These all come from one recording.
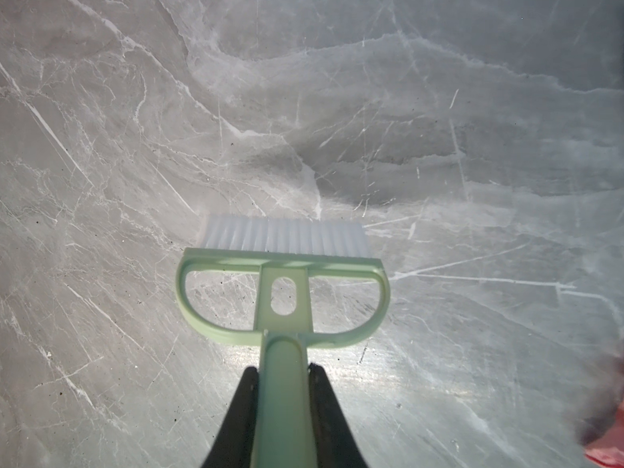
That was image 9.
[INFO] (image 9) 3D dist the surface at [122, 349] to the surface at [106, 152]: 19.2 cm
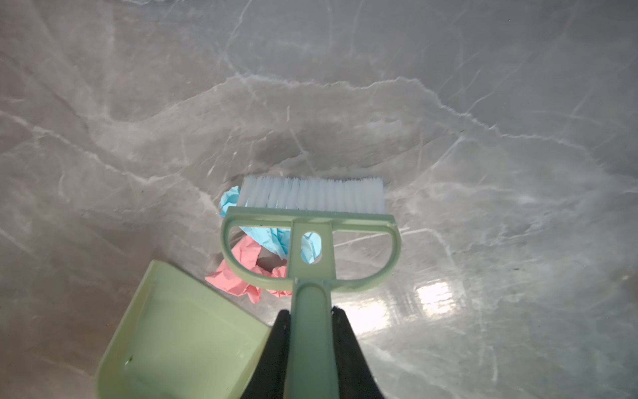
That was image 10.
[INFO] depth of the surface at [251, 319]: 20.7 cm
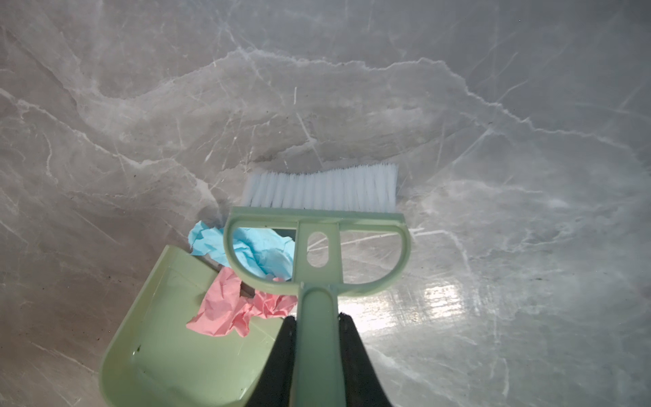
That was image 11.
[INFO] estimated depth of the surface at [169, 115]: 19.3 cm
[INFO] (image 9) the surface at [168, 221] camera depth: 23.9 cm
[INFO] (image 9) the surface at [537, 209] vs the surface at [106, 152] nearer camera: the surface at [537, 209]
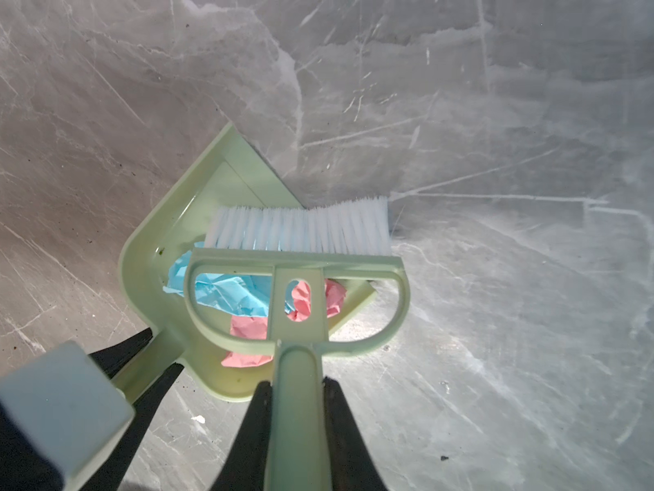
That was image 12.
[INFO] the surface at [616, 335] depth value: 16.0 cm
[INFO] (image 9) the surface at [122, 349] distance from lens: 26.5 cm
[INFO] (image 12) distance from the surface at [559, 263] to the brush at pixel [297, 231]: 13.7 cm
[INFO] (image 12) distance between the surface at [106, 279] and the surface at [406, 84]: 26.1 cm
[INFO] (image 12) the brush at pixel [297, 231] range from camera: 15.7 cm
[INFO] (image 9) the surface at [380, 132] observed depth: 19.4 cm
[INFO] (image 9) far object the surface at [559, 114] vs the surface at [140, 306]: the surface at [140, 306]
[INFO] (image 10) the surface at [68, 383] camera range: 26.2 cm
